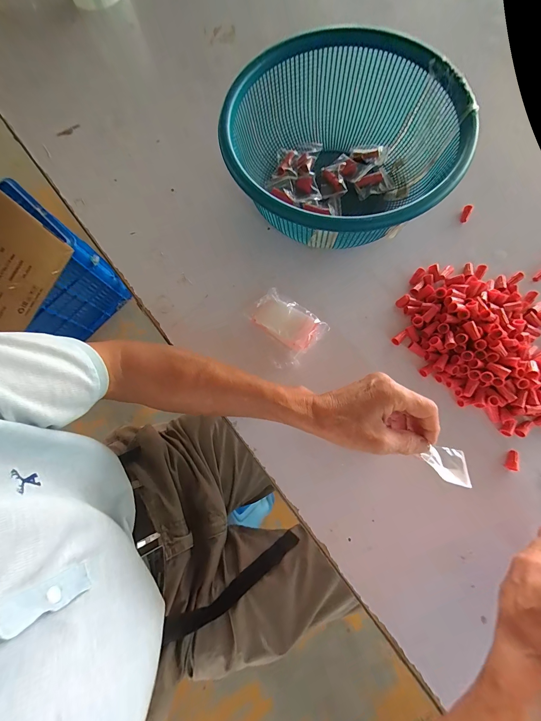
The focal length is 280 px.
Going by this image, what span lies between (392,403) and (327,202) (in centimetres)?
31.7

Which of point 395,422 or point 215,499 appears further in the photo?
point 215,499

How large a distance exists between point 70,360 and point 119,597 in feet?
0.741

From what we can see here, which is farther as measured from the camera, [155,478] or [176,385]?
[155,478]

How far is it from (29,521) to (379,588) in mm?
340

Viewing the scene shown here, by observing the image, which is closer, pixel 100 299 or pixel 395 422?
pixel 395 422

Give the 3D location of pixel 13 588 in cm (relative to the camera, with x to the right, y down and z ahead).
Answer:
(-16.6, 14.7, 17.9)

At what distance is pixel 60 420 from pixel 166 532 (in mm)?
222

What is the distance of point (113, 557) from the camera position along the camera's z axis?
0.901 feet

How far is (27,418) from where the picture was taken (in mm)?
227

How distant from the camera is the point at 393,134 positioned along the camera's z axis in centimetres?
41.8

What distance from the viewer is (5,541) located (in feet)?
0.588

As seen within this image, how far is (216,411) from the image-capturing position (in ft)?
1.021

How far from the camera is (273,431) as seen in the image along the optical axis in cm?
35.3

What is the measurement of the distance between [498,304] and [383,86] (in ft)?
1.121

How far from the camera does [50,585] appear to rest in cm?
20.2

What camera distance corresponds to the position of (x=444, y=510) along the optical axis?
0.322m

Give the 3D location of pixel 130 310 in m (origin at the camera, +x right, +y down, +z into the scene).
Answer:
(-0.647, -0.234, 1.288)

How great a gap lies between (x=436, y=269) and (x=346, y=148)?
24.8 cm

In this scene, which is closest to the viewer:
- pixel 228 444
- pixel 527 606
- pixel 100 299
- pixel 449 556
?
pixel 527 606

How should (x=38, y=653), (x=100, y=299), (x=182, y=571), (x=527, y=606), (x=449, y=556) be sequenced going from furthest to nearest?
(x=100, y=299) → (x=182, y=571) → (x=449, y=556) → (x=527, y=606) → (x=38, y=653)

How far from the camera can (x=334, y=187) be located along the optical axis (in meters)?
0.420

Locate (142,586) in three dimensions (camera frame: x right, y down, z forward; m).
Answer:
(-0.134, 0.236, 0.291)
